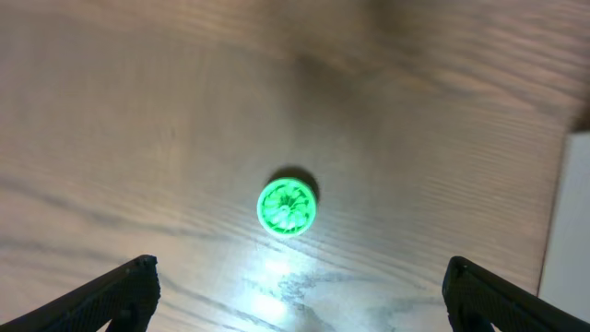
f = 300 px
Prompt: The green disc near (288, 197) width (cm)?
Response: 5.1

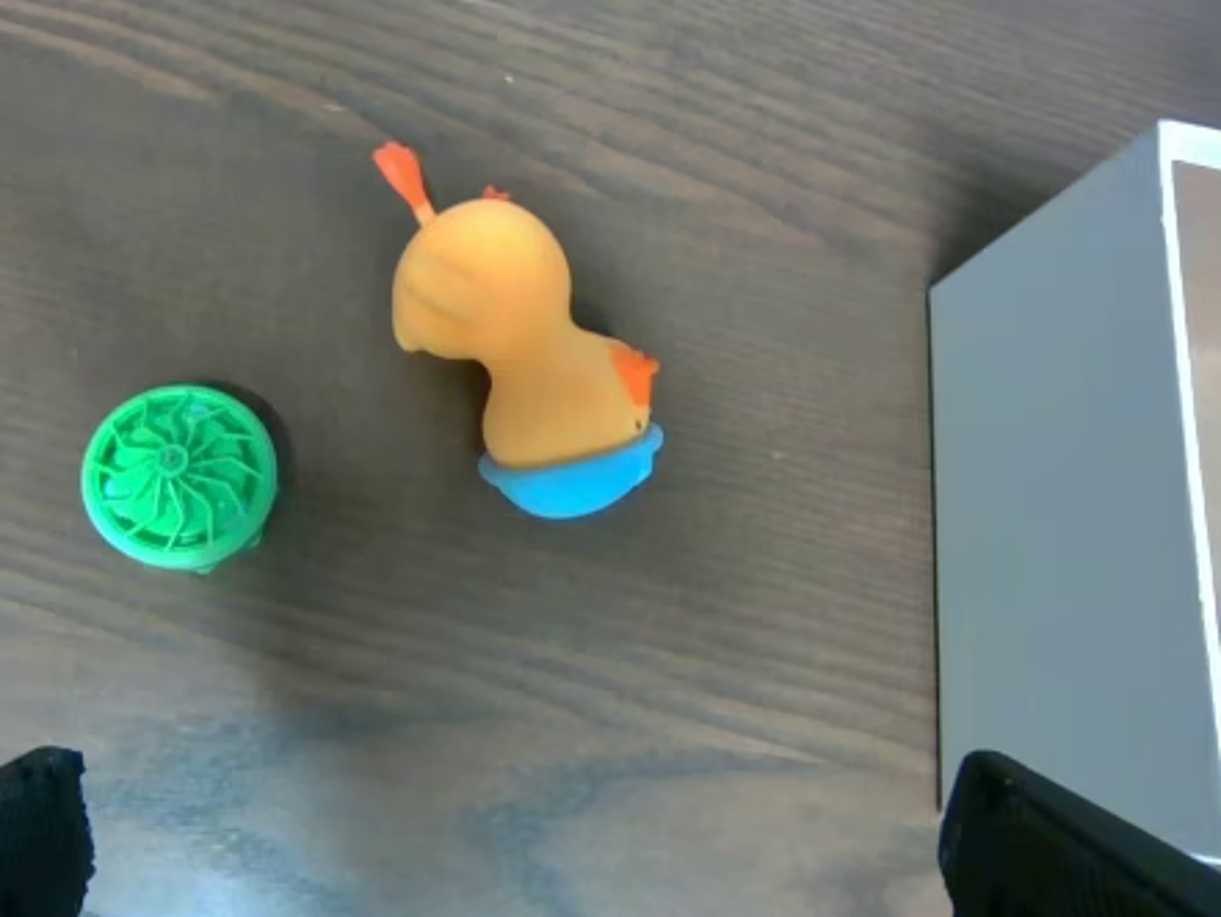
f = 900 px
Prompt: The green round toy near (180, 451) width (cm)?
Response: 5.1

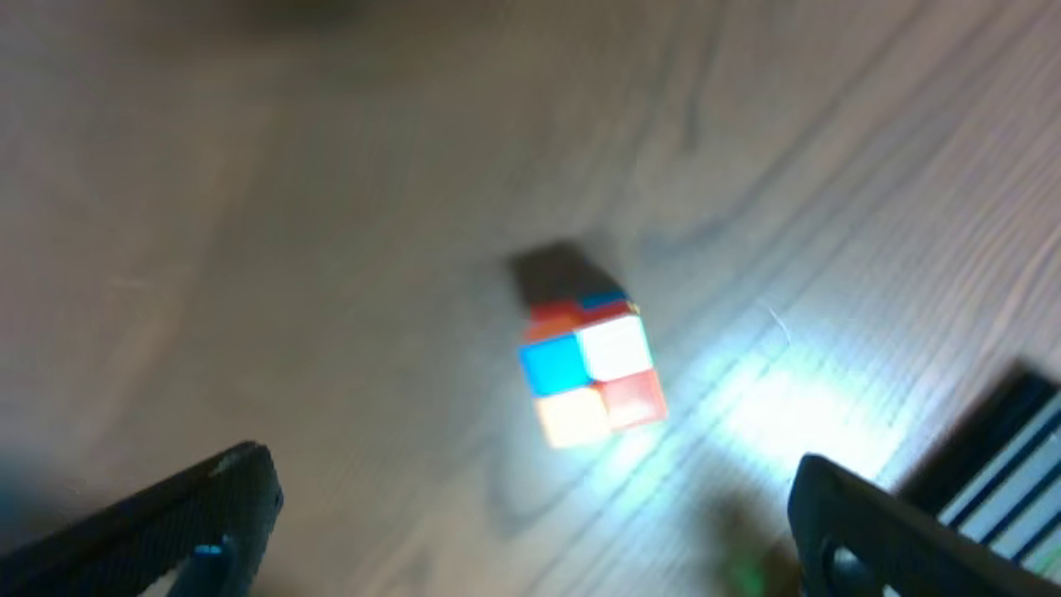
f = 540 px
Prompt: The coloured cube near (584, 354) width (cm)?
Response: 5.2

